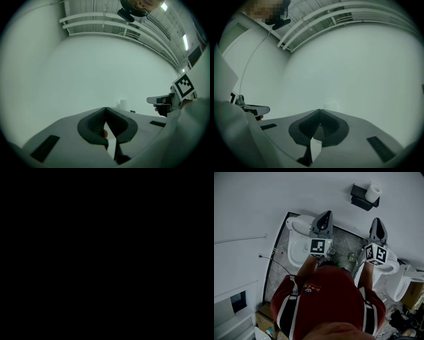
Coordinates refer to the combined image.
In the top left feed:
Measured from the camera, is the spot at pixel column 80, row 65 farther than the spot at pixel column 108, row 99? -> Yes
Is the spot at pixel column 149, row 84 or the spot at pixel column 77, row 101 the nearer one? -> The spot at pixel column 77, row 101 sits closer.
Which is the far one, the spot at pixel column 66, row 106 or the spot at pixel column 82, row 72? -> It would be the spot at pixel column 82, row 72.
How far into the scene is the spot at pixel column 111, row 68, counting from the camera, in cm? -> Somewhere near 51.7 cm.
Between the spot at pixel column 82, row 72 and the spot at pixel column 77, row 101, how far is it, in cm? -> Roughly 27.3 cm.
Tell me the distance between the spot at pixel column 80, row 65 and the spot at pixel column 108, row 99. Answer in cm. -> Straight line: 45.6 cm.
